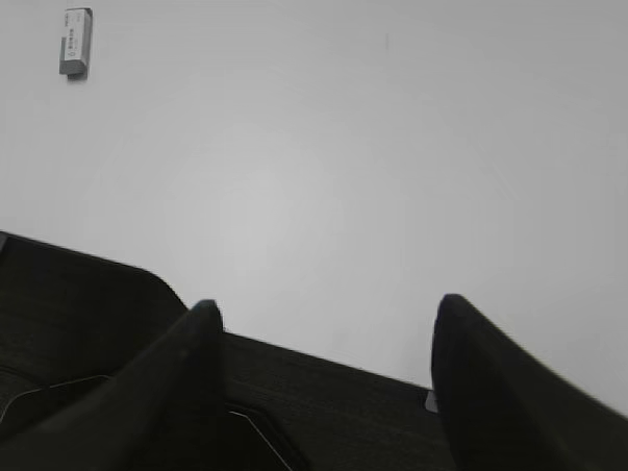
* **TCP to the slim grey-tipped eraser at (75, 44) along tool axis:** 0.300 m
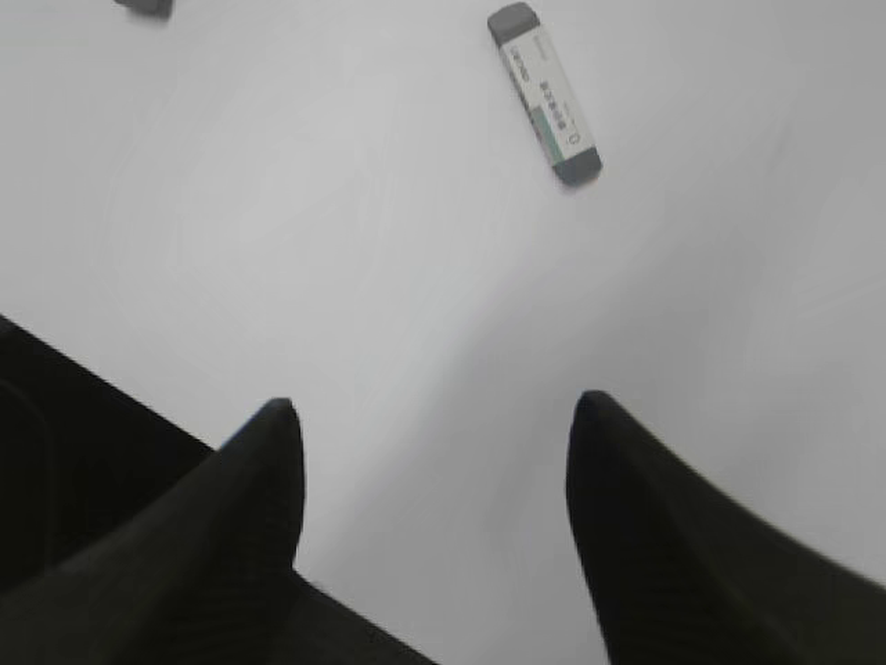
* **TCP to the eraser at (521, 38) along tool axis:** 0.148 m
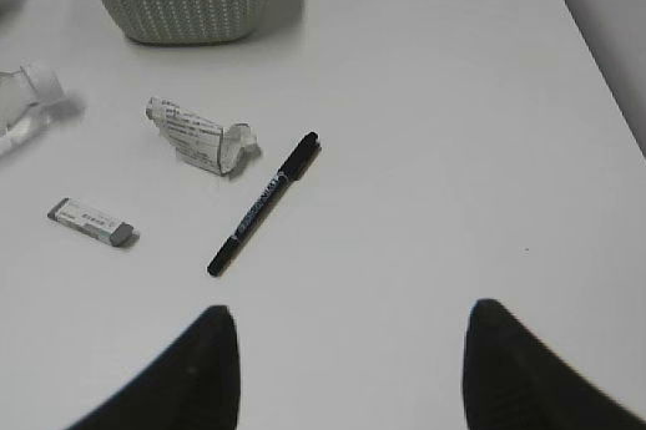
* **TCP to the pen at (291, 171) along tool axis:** 0.316 m
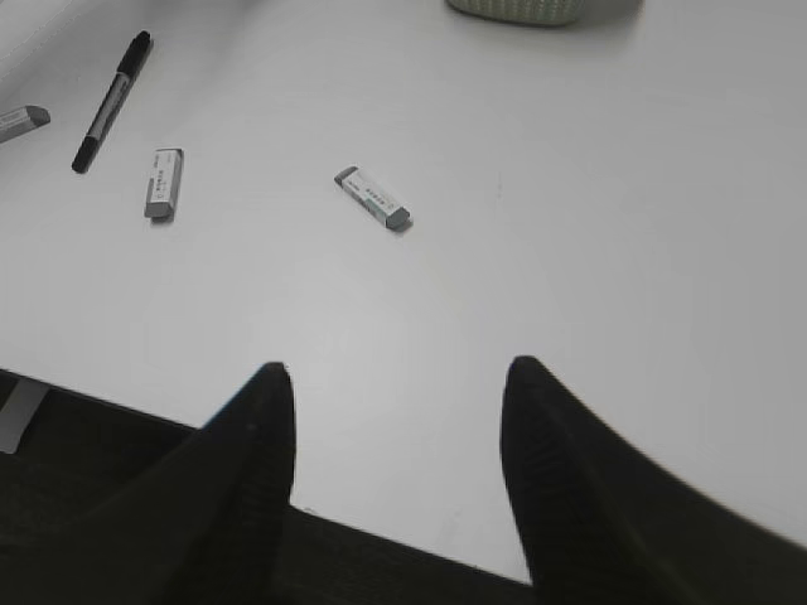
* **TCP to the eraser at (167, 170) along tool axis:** 0.322 m
